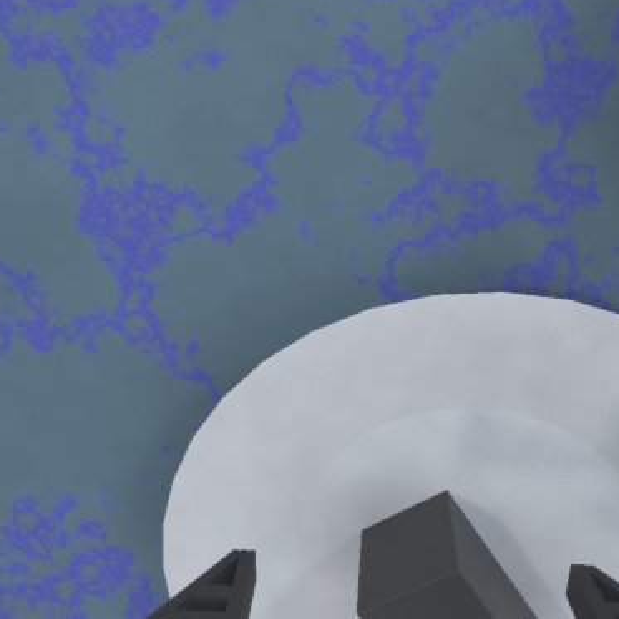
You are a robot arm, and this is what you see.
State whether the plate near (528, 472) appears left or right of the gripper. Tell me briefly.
The plate near (528, 472)? right.
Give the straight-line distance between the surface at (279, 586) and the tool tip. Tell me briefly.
Estimated at 17.1 centimetres.
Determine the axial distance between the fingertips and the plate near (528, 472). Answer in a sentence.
I'd say 11.1 centimetres.
